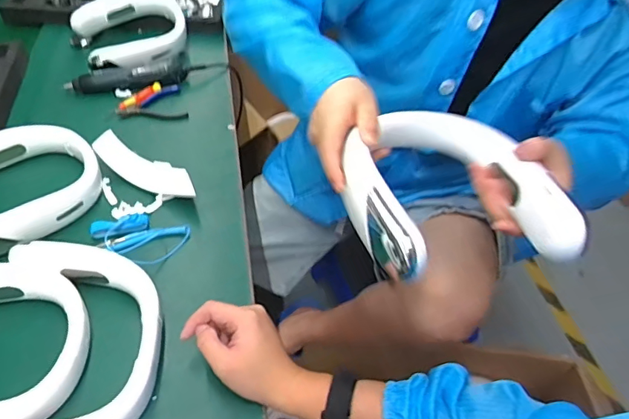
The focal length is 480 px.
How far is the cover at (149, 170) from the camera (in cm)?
70.5
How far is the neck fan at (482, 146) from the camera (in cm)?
46.4
